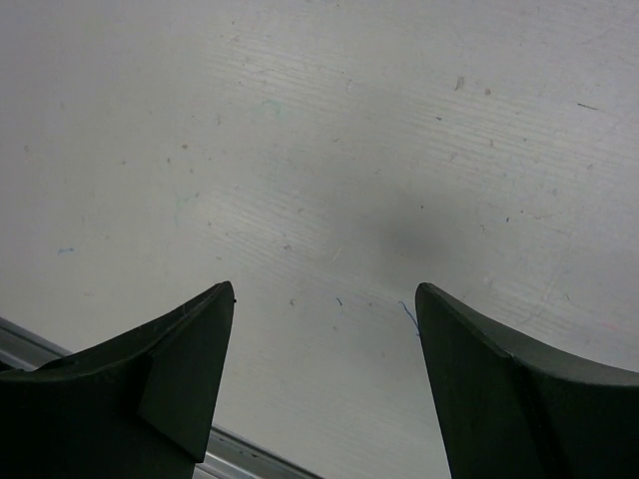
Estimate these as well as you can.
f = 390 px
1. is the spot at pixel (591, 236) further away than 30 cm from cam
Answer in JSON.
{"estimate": false}
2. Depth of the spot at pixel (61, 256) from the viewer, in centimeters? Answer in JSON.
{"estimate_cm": 29.7}
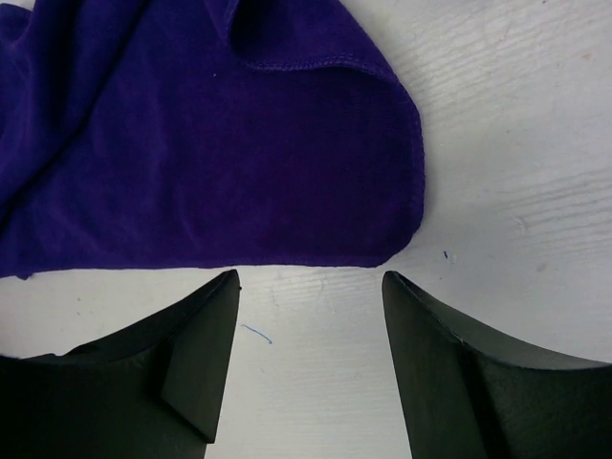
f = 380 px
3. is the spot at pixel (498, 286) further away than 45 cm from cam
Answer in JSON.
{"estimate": false}
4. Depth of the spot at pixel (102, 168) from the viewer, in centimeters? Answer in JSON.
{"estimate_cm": 26.1}
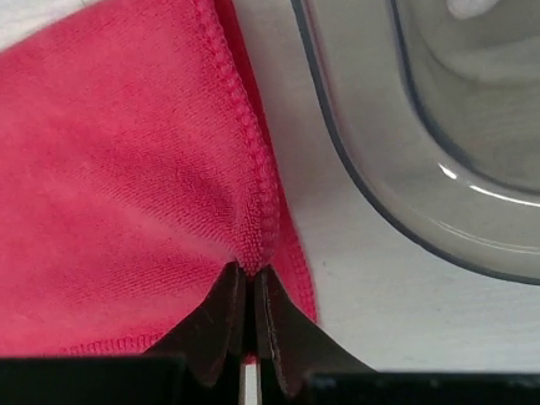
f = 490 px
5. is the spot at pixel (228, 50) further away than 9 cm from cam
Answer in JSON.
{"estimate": true}
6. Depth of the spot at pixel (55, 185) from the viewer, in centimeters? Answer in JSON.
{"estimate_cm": 19.5}
